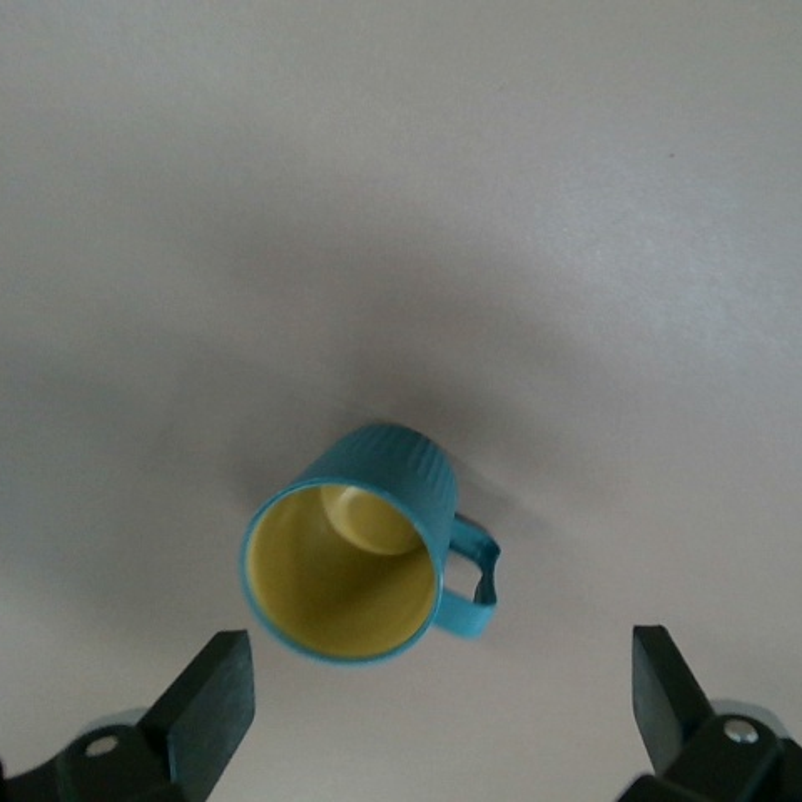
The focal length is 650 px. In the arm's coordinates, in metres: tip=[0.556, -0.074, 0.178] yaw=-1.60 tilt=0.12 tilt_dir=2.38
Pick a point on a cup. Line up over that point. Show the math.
Cup: pixel (355, 543)
Spot straight below the gripper: (489, 449)
Error right in the picture ≈ -0.073 m
Error up in the picture ≈ -0.052 m
Picture right, in the arm's axes = (cos(yaw), sin(yaw)) = (cos(-1.60), sin(-1.60)) = (-0.029, -1.000)
Picture up, in the arm's axes = (-sin(yaw), cos(yaw)) = (1.000, -0.029)
Move = error right · picture right + error up · picture up = -0.073 · (-0.029, -1.000) + (-0.052) · (1.000, -0.029) = (-0.050, 0.075) m
Target = tip + move = (0.556, -0.074) + (-0.050, 0.075) = (0.506, 0.001) m
Length of the move = √((-0.050)² + 0.075²) = 0.090 m
Already lined up (within 0.02 m)? 0.090 ≥ 0.02, so no
